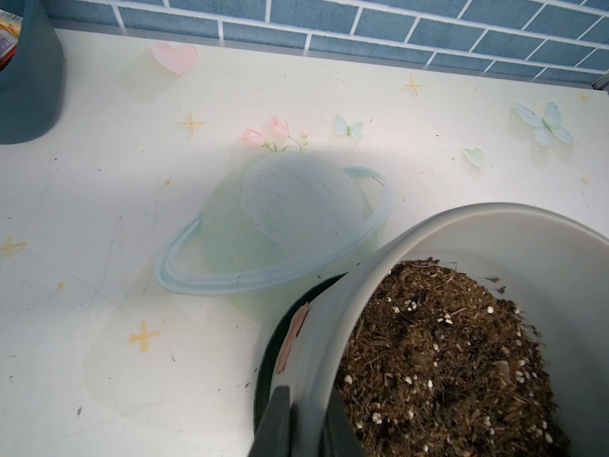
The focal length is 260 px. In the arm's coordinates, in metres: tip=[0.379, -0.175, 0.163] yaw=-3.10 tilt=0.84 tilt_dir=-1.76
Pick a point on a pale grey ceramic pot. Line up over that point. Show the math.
Pale grey ceramic pot: pixel (600, 308)
Where the gripper would land: (305, 389)
Offset right in the picture ~ 0.158 m
Offset up in the picture ~ 0.030 m
Picture right, in the arm's axes = (cos(yaw), sin(yaw)) = (cos(-3.10), sin(-3.10)) = (-0.999, -0.042)
Picture up, in the arm's axes = (-sin(yaw), cos(yaw)) = (0.042, -0.999)
Move = offset right * picture right + offset up * picture up = 0.158 * (-0.999, -0.042) + 0.030 * (0.042, -0.999) = (-0.157, -0.037) m
Target = tip + move = (0.379, -0.175) + (-0.157, -0.037) = (0.222, -0.212) m
Distance to move = sqrt((-0.157)**2 + (-0.037)**2) = 0.161 m
Lined up already (within 0.02 m)? 0.161 >= 0.02, so no
